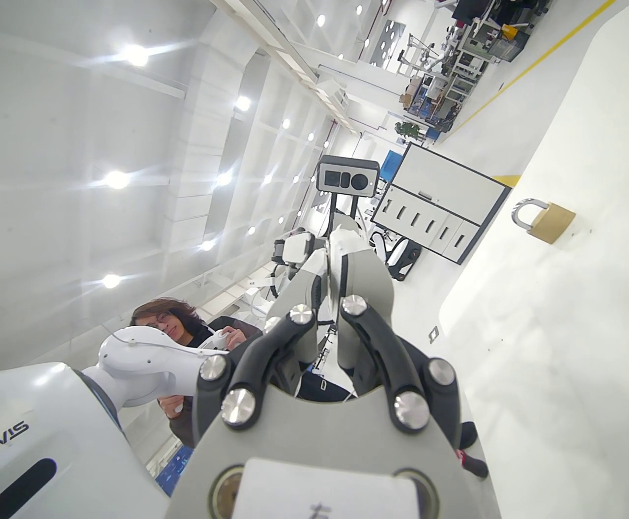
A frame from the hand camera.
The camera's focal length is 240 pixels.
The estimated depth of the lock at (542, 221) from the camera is 27 cm.
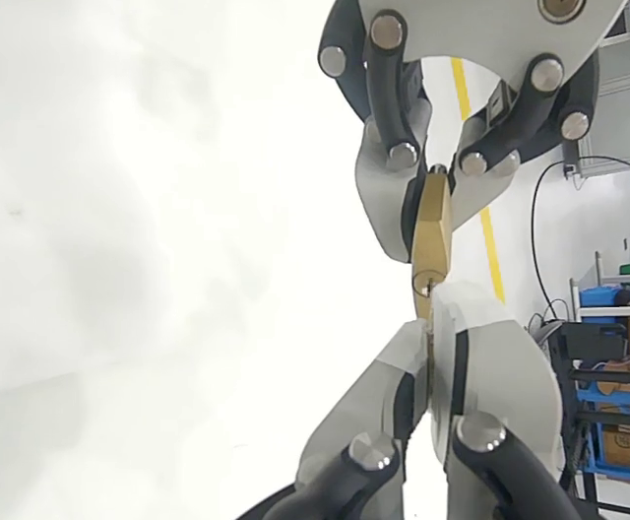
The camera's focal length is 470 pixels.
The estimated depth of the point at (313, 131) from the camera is 44 cm.
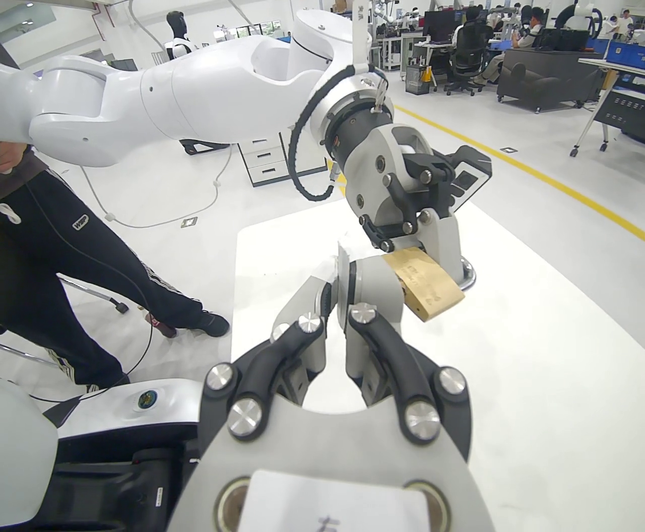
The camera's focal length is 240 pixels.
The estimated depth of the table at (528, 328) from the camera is 35 cm.
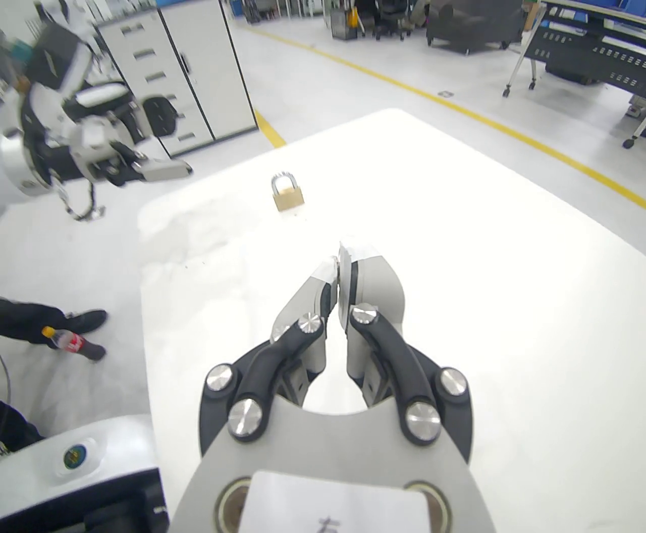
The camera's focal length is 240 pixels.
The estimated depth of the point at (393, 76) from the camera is 260 cm.
